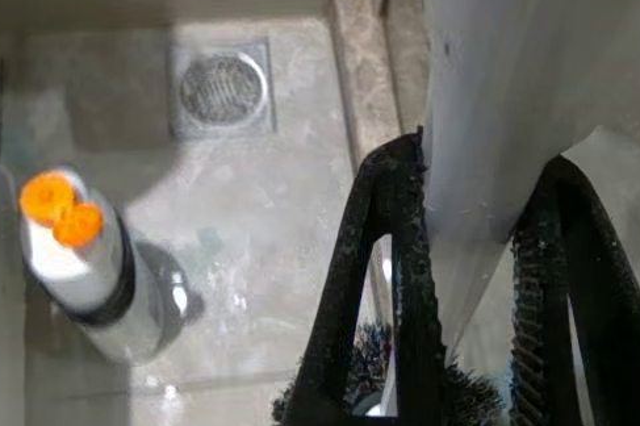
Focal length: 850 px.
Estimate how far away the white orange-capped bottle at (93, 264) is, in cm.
55.2
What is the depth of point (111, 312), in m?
0.595
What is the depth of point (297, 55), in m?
0.871
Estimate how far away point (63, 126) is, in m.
0.813
